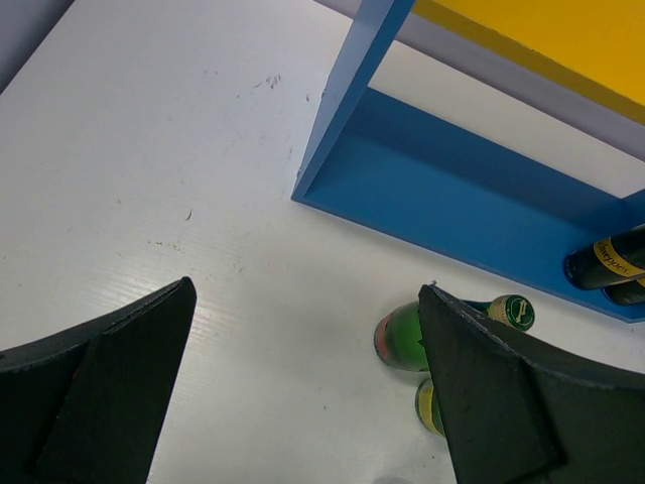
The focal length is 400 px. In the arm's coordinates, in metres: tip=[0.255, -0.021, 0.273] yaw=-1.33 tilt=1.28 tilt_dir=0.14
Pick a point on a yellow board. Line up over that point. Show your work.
Yellow board: pixel (586, 44)
Where the gripper would land: (230, 357)
Gap right in the picture ≈ 0.175 m
Gap up in the picture ≈ 0.170 m
Picture right, in the arm's axes = (cos(yaw), sin(yaw)) = (cos(-1.33), sin(-1.33)) = (0.238, -0.971)
Picture up, in the arm's axes = (-sin(yaw), cos(yaw)) = (0.971, 0.238)
Move = gap right × picture right + gap up × picture up = 0.175 × (0.238, -0.971) + 0.170 × (0.971, 0.238) = (0.207, -0.129) m
Target = tip + move = (0.255, -0.021) + (0.207, -0.129) = (0.462, -0.150) m
Length of the move = √(0.207² + (-0.129)²) = 0.244 m
Lined up to begin with (within 0.02 m)? 0.244 ≥ 0.02, so no
